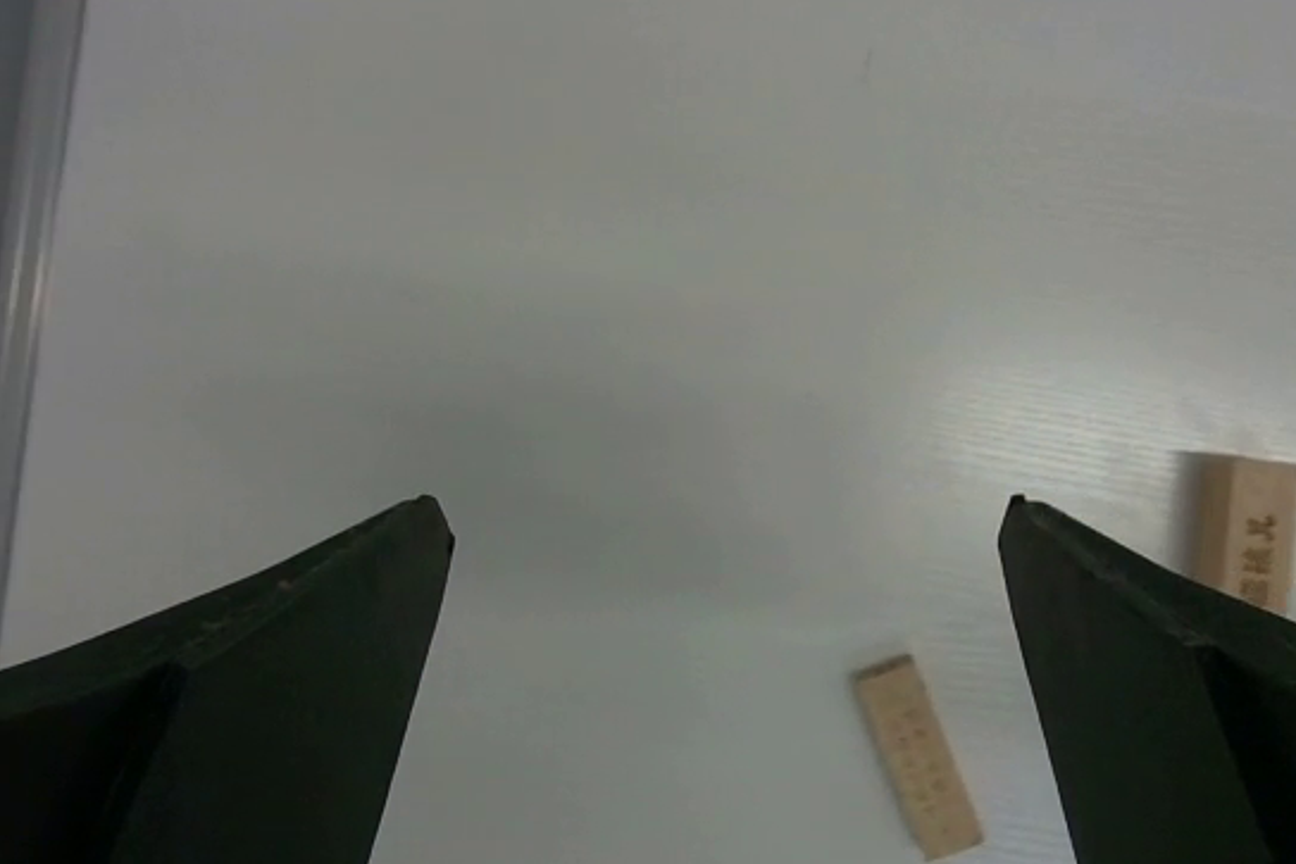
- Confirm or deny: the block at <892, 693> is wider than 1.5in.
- no
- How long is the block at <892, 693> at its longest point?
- Around 3.1in long.
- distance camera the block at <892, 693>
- Around 14.4in.
